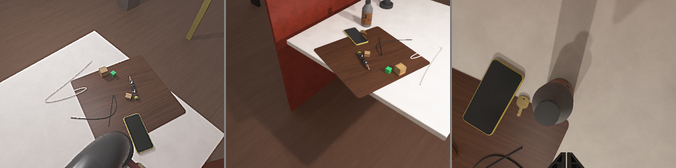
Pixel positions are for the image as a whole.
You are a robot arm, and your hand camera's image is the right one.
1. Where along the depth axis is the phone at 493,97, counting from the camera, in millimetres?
326 mm
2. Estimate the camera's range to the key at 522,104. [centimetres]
33 cm
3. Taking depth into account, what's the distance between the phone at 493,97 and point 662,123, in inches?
14 in
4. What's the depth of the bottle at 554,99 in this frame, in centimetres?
19 cm
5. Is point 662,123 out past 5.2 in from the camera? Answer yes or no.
yes
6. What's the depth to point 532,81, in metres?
0.33 m
